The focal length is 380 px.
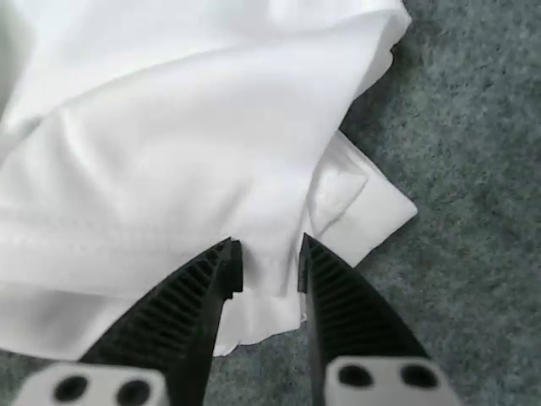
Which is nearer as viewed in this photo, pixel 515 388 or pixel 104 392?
pixel 104 392

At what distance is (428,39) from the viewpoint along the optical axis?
0.128m

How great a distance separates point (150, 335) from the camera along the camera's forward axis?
0.293 feet

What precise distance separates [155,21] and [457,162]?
11.7 centimetres

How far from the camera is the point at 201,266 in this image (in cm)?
11.5

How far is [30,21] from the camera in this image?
143mm

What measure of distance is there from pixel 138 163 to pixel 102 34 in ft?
0.157

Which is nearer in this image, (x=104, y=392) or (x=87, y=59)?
(x=104, y=392)

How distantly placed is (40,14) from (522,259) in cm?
19.7

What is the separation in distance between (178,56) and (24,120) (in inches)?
2.63

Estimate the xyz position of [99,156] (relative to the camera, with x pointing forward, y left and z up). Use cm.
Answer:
(14.2, 6.1, 1.5)

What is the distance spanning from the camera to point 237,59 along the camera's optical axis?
0.423ft

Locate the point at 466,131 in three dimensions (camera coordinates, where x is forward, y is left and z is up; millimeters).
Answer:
(132, -68, 23)

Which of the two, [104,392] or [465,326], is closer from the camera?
[104,392]

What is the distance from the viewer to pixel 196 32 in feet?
0.436

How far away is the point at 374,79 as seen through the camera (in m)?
0.128

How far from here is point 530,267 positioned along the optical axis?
0.138 meters
